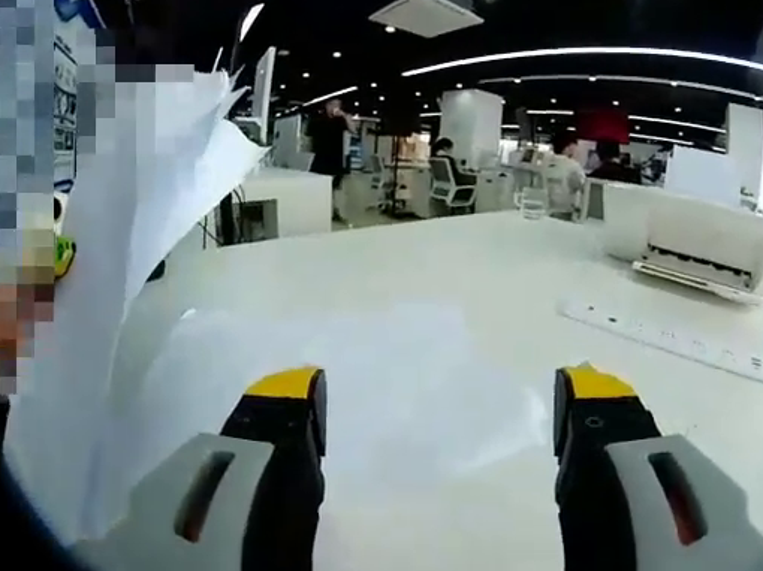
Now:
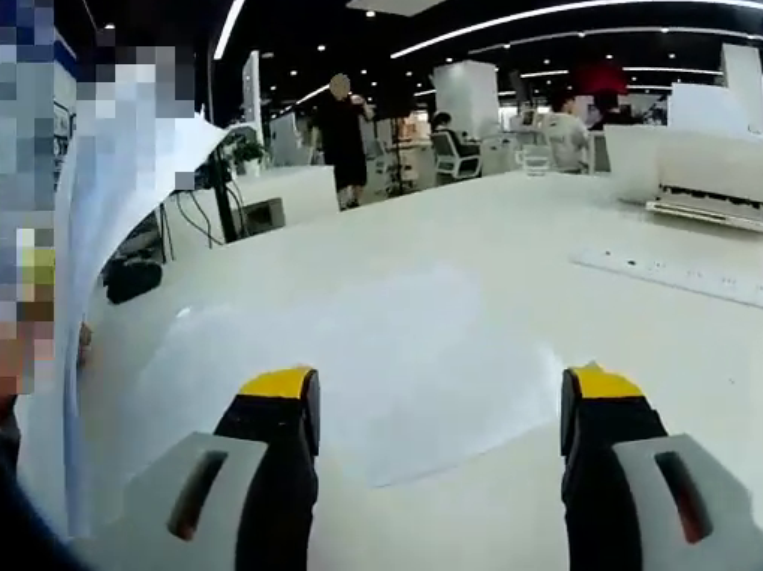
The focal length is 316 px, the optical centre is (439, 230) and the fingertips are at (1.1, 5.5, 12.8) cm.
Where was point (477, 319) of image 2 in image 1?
[471, 358]
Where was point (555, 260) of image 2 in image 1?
[542, 309]
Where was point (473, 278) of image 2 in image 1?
[469, 318]
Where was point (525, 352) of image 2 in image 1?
[512, 392]
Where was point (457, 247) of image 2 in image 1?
[455, 285]
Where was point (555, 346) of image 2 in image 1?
[537, 389]
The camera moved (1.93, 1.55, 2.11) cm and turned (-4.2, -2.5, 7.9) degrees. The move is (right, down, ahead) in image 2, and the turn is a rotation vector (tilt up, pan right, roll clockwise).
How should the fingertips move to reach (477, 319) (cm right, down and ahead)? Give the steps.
In image 1: (471, 358)
Lens distortion: too large to triangulate
Depth ≈ 22.0 cm
Right of the camera ≈ 2.8 cm
Down from the camera ≈ 6.4 cm
From the fingertips = (right, down, depth) - fingertips = (2.8, 6.4, 22.0) - (1.1, 5.5, 12.8) = (1.7, 0.9, 9.2) cm
Would closing now pinch that exact spot? no
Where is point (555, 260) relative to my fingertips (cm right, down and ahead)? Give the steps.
In image 1: (542, 309)
Lens distortion: too large to triangulate
Depth ≈ 30.5 cm
Right of the camera ≈ 11.9 cm
Down from the camera ≈ 3.1 cm
From the fingertips = (right, down, depth) - fingertips = (11.9, 3.1, 30.5) - (1.1, 5.5, 12.8) = (10.8, -2.4, 17.7) cm
Would closing now pinch that exact spot? no
